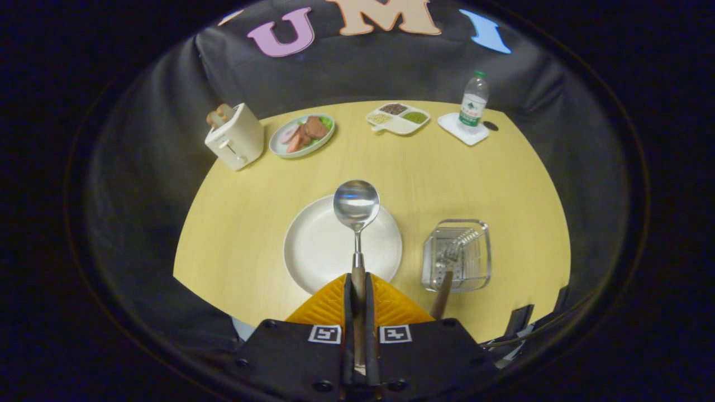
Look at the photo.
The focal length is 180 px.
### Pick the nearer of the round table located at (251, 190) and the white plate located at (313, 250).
the white plate

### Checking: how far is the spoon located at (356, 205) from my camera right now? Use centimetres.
17.4 centimetres

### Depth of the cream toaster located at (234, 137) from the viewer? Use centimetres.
38.9 centimetres

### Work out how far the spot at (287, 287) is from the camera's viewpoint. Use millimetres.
290 millimetres

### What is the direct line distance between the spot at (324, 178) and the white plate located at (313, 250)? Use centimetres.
19.5 centimetres

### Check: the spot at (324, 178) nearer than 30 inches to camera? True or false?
true

